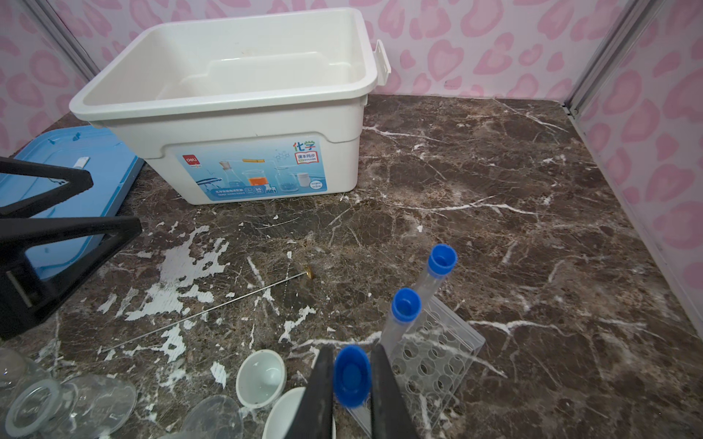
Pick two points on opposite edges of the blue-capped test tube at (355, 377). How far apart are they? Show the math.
Physical size ≈ 1.1 cm
Edges: (333, 377), (371, 377)
Size in the image = 371 − 333 = 38 px
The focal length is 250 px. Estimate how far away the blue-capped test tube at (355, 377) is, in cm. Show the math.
Depth = focal length × physical size ÷ size in the image = 250 × 1.1 ÷ 38 = 7.2 cm
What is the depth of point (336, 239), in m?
0.351
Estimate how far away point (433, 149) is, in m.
0.449
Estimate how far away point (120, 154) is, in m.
0.473
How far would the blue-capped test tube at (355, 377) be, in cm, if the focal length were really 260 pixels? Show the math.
Depth = focal length × physical size ÷ size in the image = 260 × 1.1 ÷ 38 = 7.5 cm
